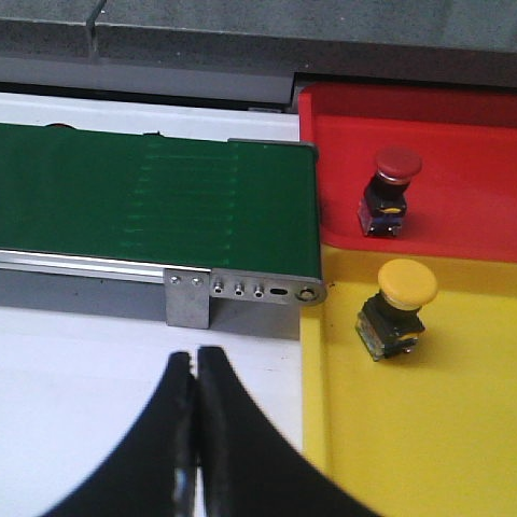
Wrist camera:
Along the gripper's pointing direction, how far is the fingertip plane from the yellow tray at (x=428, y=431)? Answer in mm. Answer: 195
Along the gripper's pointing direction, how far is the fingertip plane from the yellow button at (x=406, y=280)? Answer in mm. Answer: 223
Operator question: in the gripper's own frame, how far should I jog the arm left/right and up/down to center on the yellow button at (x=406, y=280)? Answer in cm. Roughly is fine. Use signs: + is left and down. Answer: -14, 7
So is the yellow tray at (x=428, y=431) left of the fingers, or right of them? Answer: right
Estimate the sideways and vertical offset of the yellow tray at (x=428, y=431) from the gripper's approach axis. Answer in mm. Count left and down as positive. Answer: -154, 171
